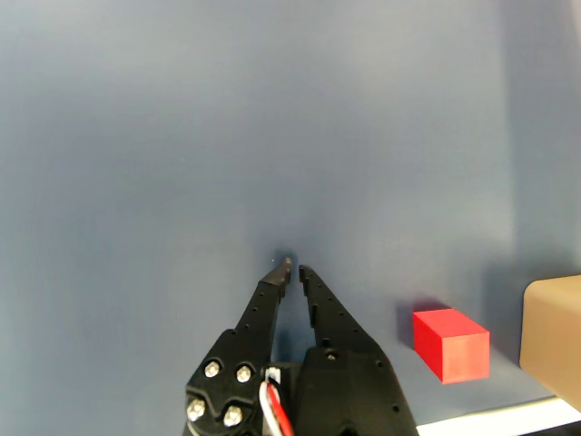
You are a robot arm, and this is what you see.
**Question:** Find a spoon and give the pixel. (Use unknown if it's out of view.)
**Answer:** unknown

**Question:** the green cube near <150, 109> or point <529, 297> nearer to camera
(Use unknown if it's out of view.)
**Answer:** unknown

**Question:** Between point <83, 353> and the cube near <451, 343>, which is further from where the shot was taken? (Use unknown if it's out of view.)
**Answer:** point <83, 353>

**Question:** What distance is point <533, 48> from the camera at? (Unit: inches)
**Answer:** 5.8

